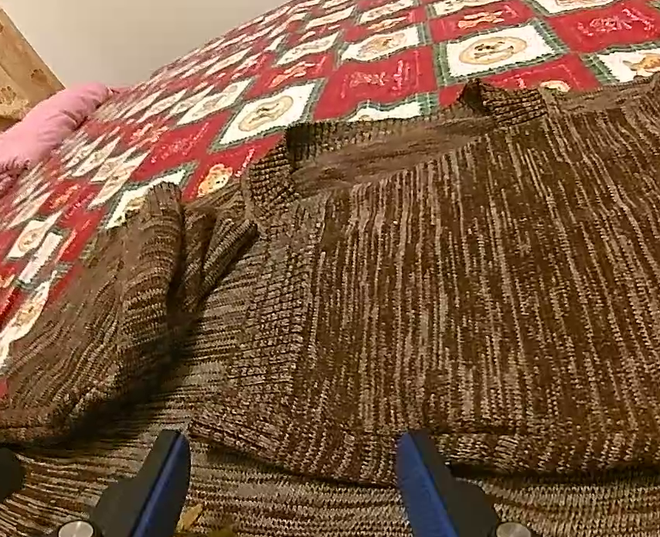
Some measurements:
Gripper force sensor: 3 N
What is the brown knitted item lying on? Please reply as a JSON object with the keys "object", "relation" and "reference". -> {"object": "brown knitted item", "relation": "on", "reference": "patterned bedspread"}
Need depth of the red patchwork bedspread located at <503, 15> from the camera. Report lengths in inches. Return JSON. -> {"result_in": 14.1}
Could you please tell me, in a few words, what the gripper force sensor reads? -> 3 N
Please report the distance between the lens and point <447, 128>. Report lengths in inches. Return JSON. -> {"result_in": 9.3}
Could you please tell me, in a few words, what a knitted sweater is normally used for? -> Keeping the body warm
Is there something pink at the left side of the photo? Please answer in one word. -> Yes
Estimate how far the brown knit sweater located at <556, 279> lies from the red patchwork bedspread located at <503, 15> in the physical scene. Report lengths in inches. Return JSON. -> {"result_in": 13.1}
